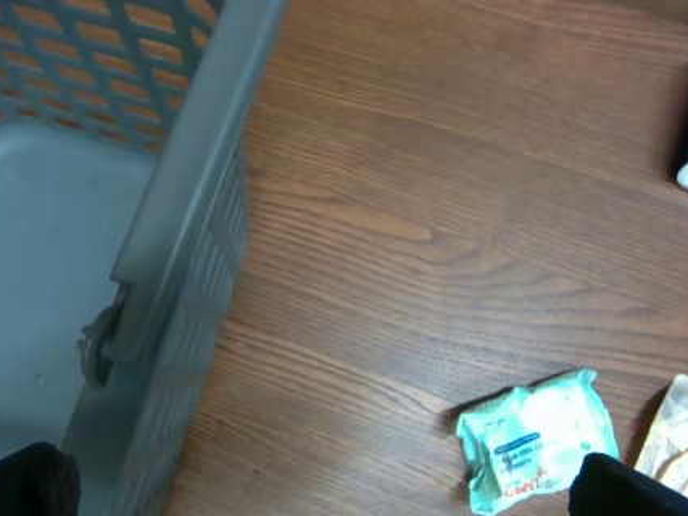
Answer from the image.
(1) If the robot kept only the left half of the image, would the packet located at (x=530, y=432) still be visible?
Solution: no
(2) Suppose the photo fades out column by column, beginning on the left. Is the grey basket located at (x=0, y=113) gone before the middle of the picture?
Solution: yes
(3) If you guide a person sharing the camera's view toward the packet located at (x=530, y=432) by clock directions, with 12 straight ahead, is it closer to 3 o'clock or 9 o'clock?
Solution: 3 o'clock
